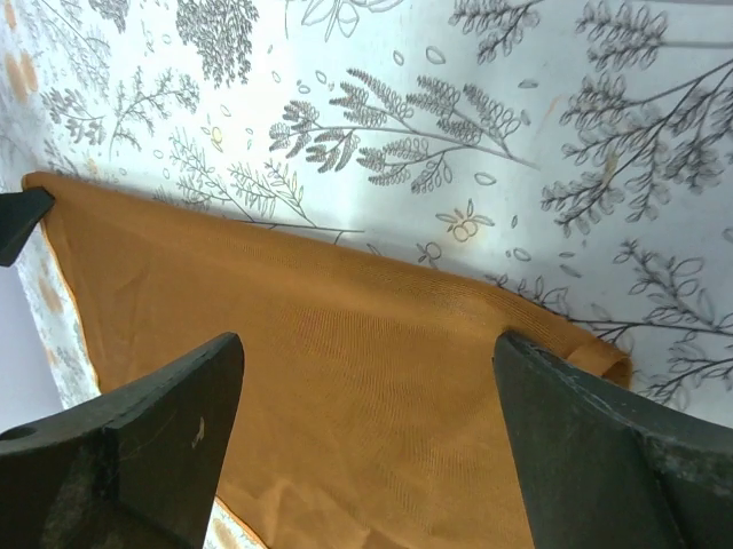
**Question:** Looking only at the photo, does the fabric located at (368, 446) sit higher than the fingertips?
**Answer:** no

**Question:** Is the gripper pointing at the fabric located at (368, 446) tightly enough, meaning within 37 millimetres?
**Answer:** no

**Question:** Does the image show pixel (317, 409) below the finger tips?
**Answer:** yes

